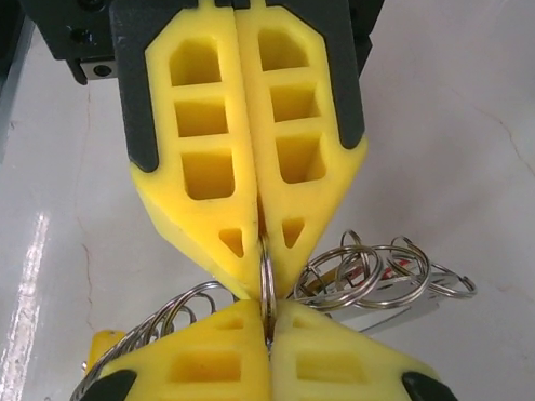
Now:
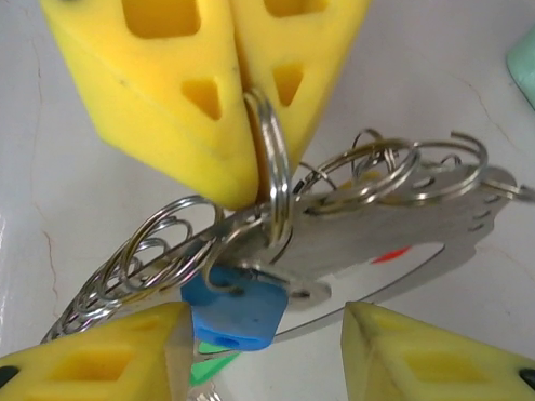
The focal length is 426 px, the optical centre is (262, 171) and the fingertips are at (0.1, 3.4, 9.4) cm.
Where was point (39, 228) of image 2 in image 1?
[79, 241]
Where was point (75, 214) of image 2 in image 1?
[111, 231]
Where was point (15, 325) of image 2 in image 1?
[54, 330]
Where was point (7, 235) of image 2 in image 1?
[51, 246]
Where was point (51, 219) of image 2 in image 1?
[90, 234]
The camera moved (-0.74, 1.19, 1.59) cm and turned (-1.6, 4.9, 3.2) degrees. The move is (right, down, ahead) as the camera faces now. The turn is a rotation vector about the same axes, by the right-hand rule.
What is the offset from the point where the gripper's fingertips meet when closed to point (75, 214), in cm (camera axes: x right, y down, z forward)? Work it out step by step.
In image 1: (111, 231)
Lens distortion: small
With the camera's turn undone = (111, 231) rotated by (1.6, -4.9, -3.2) degrees = (73, 230)
Shift in y = 230 − 214 = 16 px
Pixels from centre = 230 − 171 = 59 px
Depth = (focal length × move down − pixels from centre × move ahead) ÷ shift = (426 × 1.19 − 59 × 1.59) ÷ 16 = (506.94 − 93.81) ÷ 16 = 413.13 ÷ 16 = 25.8 cm
Right of the camera = (x − centre x) × depth ÷ focal length = (75 − 262) × 25.8 ÷ 426 = -11.3 cm
Down from the camera = (y − centre y) × depth ÷ focal length = (214 − 171) × 25.8 ÷ 426 = 2.6 cm
From the fingertips = (right, down, depth) − fingertips = (-11.3, 2.6, 25.8) − (0.1, 3.4, 9.4) = (-11.4, -0.8, 16.4) cm
Is that point where the fingertips would close? no
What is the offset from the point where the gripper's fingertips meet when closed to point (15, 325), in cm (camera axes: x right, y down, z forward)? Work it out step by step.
In image 1: (54, 330)
Lens distortion: small
With the camera's turn undone = (54, 330) rotated by (1.6, -4.9, -3.2) degrees = (19, 336)
Shift in y = 336 − 325 = 11 px
Pixels from centre = 336 − 171 = 165 px
Depth = (focal length × move down − pixels from centre × move ahead) ÷ shift = (426 × 1.19 − 165 × 1.59) ÷ 11 = (506.94 − 262.35) ÷ 11 = 244.59 ÷ 11 = 22.2 cm
Right of the camera ≈ -13.0 cm
Down from the camera ≈ 8.2 cm
From the fingertips = (right, down, depth) − fingertips = (-13.0, 8.2, 22.2) − (0.1, 3.4, 9.4) = (-13.1, 4.8, 12.8) cm
Is that point where the fingertips would close? no
